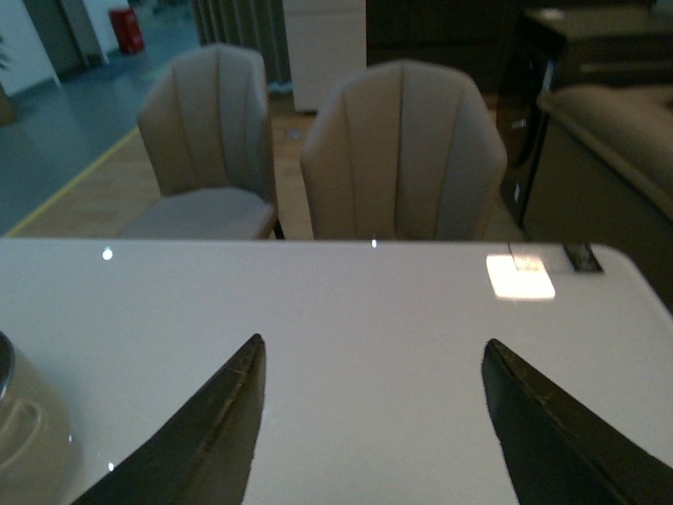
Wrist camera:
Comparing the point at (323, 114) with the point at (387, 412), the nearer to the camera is the point at (387, 412).
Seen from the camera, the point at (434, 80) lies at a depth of 95.5 centimeters.
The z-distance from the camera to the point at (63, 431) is 43.4 centimeters.
